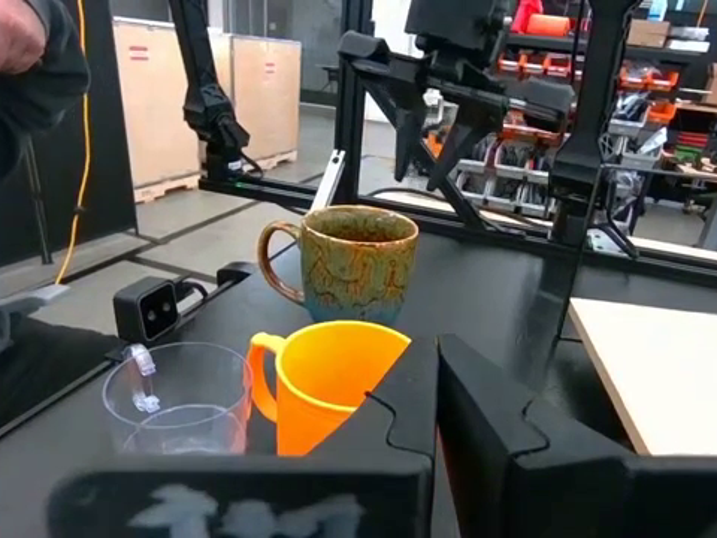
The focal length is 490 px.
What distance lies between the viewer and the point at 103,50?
216.5 cm

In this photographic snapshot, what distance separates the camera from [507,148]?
211.1 centimetres

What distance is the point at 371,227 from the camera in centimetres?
46.7

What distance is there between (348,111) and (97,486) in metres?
0.734

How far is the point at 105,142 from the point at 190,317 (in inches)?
85.16

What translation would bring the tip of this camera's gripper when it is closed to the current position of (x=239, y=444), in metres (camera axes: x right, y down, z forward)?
(-0.081, 0.076, 0.157)

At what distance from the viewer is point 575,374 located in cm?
43.0

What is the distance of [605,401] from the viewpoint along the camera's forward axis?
1.301 feet

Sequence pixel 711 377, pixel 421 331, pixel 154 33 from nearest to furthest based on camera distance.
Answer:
pixel 711 377 < pixel 421 331 < pixel 154 33

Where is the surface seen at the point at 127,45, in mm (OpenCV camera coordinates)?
(-1165, -1130, 2499)

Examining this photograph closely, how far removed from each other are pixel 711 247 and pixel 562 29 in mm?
1320

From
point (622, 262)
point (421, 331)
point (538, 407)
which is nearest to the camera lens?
point (538, 407)

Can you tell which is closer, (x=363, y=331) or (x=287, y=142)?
(x=363, y=331)

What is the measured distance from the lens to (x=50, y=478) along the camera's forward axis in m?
0.287

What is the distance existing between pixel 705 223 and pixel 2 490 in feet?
9.147

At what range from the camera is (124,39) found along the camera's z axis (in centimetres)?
247.3

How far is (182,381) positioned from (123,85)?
2683 mm

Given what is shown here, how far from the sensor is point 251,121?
10.955 ft

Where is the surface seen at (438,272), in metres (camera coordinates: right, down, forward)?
(0.102, 0.005, 0.607)

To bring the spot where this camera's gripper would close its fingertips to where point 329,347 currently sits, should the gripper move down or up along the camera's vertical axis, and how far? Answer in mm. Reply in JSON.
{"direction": "down", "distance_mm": 31}

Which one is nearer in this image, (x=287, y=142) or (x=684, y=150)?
(x=684, y=150)

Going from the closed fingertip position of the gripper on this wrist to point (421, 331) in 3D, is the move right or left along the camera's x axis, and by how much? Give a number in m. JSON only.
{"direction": "right", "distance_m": 0.047}

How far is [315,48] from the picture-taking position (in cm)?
388.8

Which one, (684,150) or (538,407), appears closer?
(538,407)

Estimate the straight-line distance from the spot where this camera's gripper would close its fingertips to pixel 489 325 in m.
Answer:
0.411

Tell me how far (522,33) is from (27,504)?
2.152 meters

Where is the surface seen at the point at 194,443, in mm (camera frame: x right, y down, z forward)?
(-81, 87, 244)
